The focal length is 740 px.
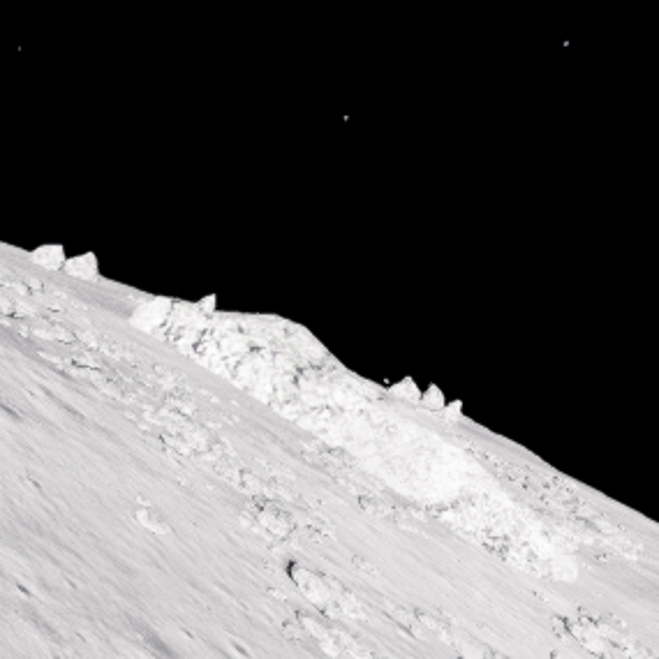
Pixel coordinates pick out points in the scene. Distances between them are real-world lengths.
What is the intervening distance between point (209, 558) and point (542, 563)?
70.0ft

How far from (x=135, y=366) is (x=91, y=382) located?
5.58 metres

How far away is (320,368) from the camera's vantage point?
42.6 metres

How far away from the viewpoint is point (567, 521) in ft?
167

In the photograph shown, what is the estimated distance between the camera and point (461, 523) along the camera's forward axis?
37.4 meters

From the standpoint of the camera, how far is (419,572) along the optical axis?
30.4 meters

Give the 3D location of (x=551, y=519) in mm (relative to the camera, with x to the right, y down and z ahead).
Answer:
(11769, 10037, 48320)

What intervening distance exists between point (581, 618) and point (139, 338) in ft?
73.9

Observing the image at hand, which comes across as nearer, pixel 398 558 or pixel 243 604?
pixel 243 604

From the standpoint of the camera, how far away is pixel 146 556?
60.3 ft

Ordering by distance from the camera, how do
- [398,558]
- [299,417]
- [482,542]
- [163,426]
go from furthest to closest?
1. [299,417]
2. [482,542]
3. [398,558]
4. [163,426]

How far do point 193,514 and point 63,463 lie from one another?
14.7ft

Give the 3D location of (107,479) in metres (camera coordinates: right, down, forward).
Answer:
(-6.19, 4.04, 20.69)

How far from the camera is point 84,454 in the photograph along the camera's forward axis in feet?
69.3

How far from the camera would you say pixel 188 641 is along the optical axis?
16454 mm

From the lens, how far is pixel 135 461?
76.3 feet

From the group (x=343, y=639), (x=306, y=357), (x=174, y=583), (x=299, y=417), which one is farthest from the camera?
(x=306, y=357)

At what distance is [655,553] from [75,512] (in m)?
47.1

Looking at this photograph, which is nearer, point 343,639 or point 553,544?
point 343,639

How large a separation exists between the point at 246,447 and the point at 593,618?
15.2 m

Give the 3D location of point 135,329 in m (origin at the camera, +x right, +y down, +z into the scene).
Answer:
(-10.90, 0.01, 40.59)

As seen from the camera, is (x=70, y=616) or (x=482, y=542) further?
(x=482, y=542)

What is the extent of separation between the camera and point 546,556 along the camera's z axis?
38216 mm
